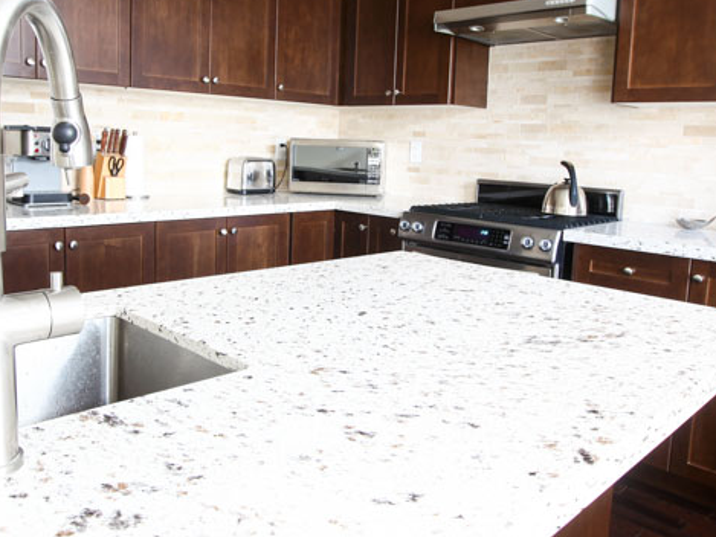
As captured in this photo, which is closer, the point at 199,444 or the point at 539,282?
the point at 199,444

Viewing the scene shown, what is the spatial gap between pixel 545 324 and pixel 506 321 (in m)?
0.06

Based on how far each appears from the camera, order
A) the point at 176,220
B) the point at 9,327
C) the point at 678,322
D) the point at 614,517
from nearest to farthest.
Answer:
1. the point at 9,327
2. the point at 678,322
3. the point at 614,517
4. the point at 176,220

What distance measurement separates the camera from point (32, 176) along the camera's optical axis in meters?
2.68

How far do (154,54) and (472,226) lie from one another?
5.16ft

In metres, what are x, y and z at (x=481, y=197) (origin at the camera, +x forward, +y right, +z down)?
(3.51, 0.62, -0.36)

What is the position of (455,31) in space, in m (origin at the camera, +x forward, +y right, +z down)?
(3.17, 0.45, -1.10)

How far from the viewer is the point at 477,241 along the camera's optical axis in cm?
276

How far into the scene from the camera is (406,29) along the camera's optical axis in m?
3.43

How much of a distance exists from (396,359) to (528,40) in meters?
2.71

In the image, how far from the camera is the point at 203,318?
42.9 inches

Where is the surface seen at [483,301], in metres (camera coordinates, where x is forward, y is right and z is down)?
(1.28, 0.23, 0.06)

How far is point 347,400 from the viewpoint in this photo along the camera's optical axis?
78 cm

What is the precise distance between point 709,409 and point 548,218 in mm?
897

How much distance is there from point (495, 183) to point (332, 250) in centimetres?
88

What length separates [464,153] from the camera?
3633mm

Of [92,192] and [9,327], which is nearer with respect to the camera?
[9,327]

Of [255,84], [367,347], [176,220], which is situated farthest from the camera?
[255,84]

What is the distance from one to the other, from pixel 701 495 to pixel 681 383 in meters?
1.84

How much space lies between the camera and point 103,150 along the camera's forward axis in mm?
2985

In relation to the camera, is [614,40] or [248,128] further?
[248,128]

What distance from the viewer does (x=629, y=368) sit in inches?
36.8

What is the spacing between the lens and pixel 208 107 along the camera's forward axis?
11.8 feet
